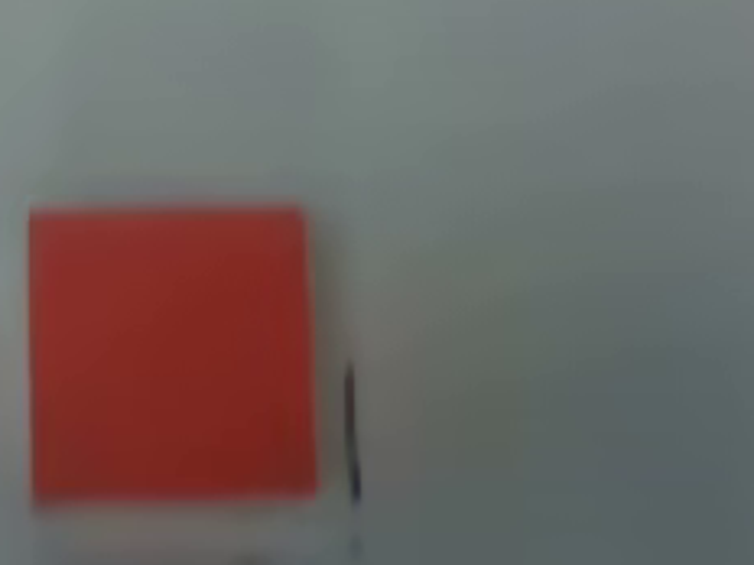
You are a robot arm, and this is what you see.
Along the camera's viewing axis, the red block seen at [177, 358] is 27.2cm out.
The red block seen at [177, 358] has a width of 3.9cm.
